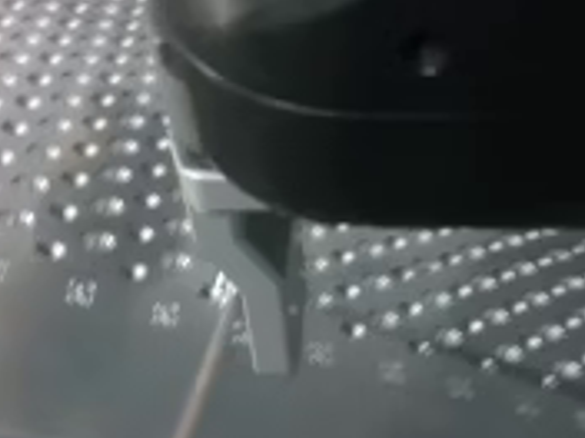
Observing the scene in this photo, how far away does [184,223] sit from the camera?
0.29 meters

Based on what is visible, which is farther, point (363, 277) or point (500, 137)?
point (363, 277)

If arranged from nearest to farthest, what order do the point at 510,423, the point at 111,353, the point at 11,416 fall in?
the point at 11,416 < the point at 111,353 < the point at 510,423

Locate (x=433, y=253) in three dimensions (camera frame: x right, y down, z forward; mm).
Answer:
(46, 11, 330)

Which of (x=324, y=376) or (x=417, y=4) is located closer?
(x=417, y=4)

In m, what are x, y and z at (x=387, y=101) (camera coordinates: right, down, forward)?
(0.008, -0.010, 0.084)

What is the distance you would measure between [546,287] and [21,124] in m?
0.17

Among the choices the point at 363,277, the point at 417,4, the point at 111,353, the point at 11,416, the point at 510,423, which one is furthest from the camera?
the point at 363,277

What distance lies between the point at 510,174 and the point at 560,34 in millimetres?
15

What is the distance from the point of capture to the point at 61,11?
0.40 metres

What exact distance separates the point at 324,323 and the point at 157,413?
0.07 meters

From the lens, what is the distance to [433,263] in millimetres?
324

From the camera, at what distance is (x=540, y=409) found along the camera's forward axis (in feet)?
0.88

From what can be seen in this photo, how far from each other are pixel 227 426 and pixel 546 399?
101 millimetres

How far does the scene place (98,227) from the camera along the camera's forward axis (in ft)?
0.90

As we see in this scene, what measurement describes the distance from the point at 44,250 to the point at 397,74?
18.9cm

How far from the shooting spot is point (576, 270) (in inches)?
14.16

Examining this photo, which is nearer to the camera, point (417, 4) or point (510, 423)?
point (417, 4)

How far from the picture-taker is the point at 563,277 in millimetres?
350

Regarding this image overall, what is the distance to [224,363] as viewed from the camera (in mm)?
240

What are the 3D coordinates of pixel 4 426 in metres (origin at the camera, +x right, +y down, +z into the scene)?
(-0.055, 0.040, 0.200)

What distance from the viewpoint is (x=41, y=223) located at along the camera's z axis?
0.875 ft
